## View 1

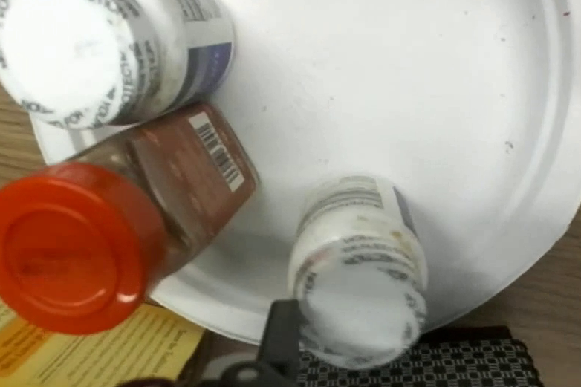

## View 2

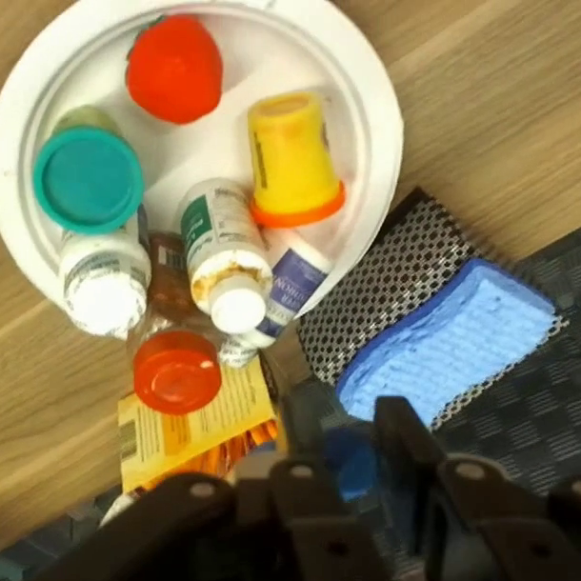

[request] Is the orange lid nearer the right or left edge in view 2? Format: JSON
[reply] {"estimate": "left"}
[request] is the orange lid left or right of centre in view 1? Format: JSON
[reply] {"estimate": "left"}
